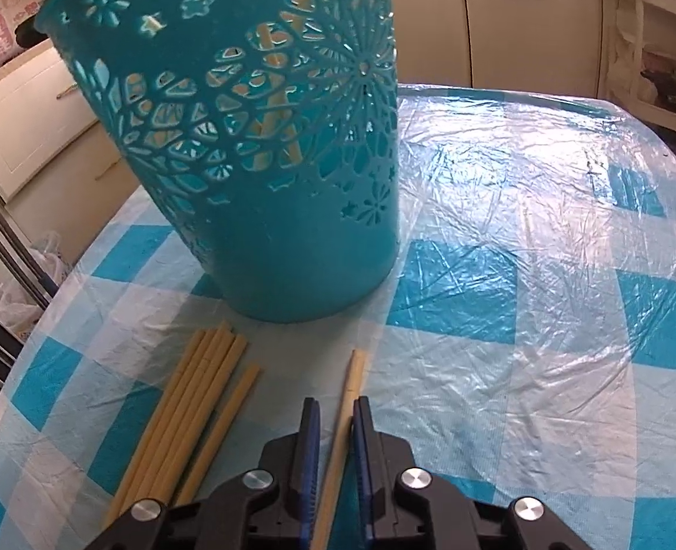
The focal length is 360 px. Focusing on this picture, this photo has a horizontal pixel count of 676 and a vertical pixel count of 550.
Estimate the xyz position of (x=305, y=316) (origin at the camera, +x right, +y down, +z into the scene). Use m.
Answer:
(-0.014, 0.018, 0.157)

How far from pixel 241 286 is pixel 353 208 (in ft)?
0.184

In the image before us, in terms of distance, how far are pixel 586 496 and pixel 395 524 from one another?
7.6cm

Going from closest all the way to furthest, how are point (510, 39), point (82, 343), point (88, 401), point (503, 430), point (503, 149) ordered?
point (503, 430), point (88, 401), point (82, 343), point (503, 149), point (510, 39)

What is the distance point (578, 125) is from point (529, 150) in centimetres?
8.4

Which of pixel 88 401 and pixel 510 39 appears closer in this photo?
pixel 88 401

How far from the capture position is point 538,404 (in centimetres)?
11.1

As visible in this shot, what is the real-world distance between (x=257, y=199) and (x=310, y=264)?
0.036m

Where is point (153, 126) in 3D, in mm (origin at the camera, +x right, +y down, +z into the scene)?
(-51, -43, 87)

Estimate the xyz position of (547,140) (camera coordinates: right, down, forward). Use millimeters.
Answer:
(161, -110, 234)

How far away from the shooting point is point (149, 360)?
16.2 centimetres

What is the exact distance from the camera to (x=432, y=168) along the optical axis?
22.7cm

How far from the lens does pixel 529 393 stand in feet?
0.378

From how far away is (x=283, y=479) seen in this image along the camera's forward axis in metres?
0.079

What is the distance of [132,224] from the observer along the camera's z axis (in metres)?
0.262

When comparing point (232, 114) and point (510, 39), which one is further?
point (510, 39)

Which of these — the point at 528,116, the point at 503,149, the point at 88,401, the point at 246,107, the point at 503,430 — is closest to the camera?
the point at 246,107

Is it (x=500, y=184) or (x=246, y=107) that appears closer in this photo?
(x=246, y=107)

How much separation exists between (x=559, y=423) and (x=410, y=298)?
0.272 ft

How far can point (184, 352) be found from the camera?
0.156m

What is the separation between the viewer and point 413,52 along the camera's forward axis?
2.854 ft

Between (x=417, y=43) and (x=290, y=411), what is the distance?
1.031 meters

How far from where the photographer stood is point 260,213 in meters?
0.113
